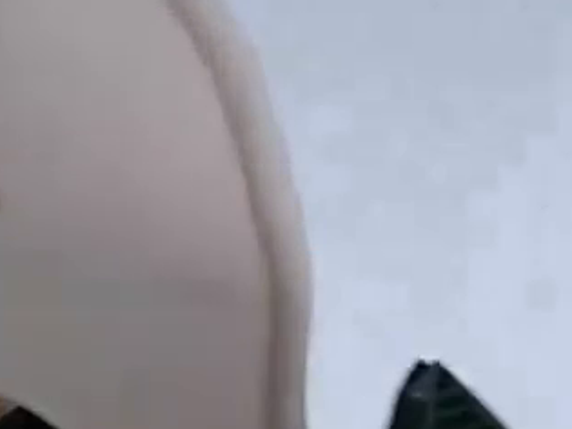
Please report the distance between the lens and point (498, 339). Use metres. roughly 0.178 m
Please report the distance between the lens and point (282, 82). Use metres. roughly 0.159 m
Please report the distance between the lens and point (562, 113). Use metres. roughly 0.175 m
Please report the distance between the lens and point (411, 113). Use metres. roughly 0.167 m
